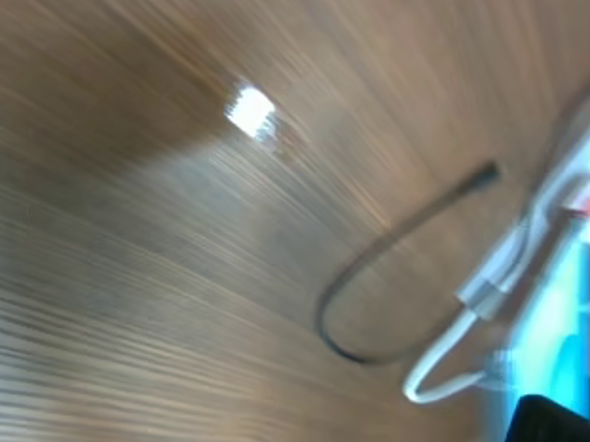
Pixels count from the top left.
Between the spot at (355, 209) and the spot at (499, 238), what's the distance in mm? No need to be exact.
It's about 208 mm.
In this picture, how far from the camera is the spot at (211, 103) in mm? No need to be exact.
Roughly 263 mm from the viewpoint.
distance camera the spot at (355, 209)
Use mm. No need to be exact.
About 384 mm from the camera.
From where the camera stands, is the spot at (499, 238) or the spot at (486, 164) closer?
The spot at (486, 164) is in front.
